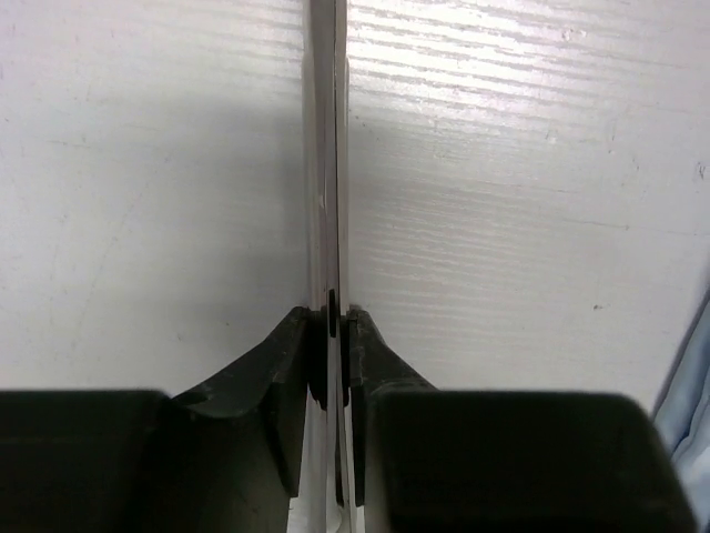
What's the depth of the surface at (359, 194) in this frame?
The surface at (359, 194) is at a depth of 13.6cm.
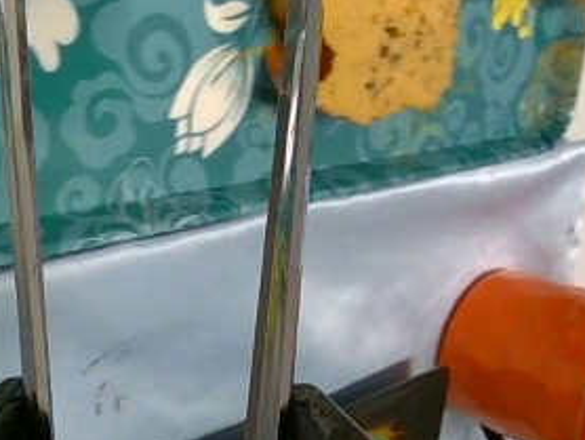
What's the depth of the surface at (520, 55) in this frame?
The surface at (520, 55) is at a depth of 42.9cm.
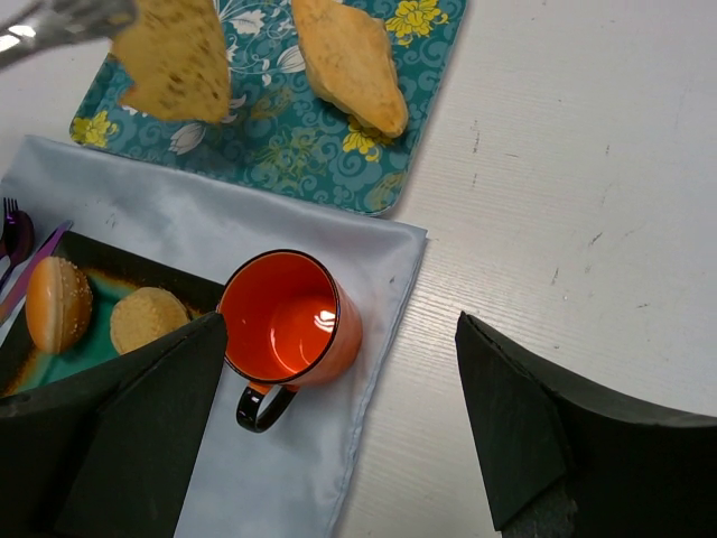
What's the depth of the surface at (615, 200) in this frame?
The surface at (615, 200) is at a depth of 34.4cm.
